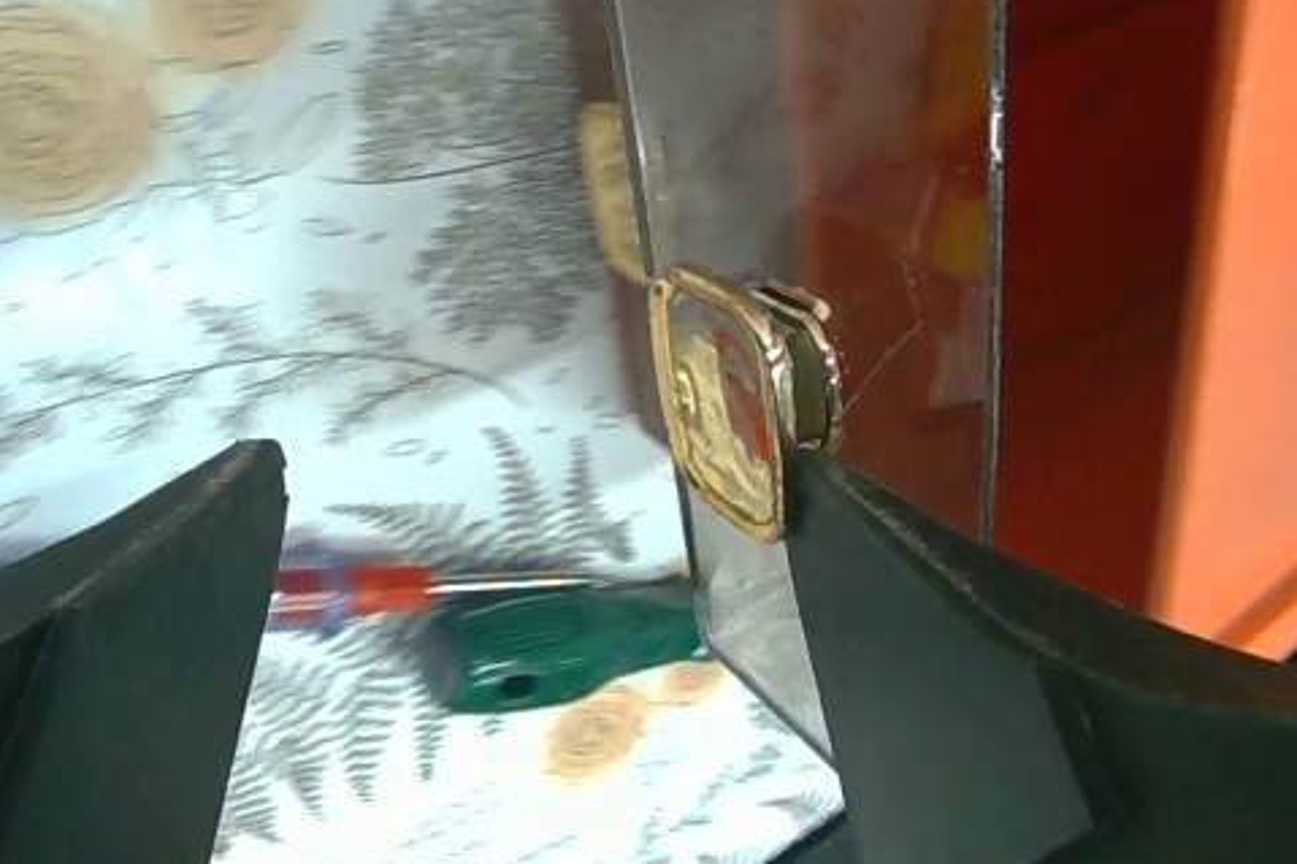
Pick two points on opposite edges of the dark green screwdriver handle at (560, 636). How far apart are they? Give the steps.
Physical size ≈ 2.8 cm
Edges: (555, 590), (568, 704)
Size in pixels = sqrt((568 - 555)^2 + (704 - 590)^2) = 115 px
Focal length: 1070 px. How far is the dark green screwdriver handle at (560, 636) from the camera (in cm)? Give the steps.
Distance from the camera = focal length * physical size / size in pixels = 1070 * 2.8 / 115 = 26.1 cm
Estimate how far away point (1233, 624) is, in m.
0.175
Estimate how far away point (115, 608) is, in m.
0.092
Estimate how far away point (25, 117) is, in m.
0.189
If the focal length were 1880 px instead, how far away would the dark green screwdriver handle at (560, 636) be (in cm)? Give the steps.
Distance from the camera = focal length * physical size / size in pixels = 1880 * 2.8 / 115 = 45.8 cm
